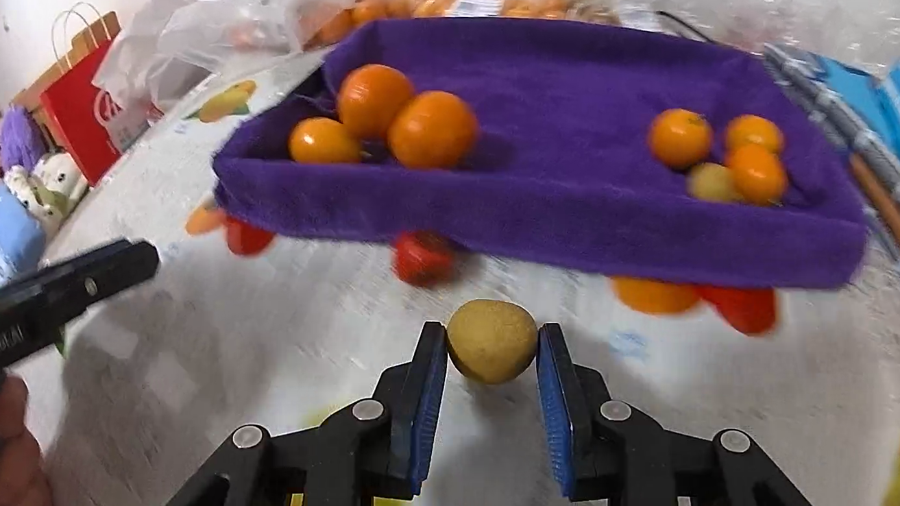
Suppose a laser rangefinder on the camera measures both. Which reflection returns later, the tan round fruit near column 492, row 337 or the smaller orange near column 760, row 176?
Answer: The smaller orange.
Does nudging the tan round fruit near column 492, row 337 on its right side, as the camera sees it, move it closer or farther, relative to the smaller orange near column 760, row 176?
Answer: Farther.
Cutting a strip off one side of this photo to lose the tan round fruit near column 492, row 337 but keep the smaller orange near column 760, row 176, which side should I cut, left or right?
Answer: Left.
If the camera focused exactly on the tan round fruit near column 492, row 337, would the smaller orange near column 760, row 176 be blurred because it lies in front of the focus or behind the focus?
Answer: Behind the focus.
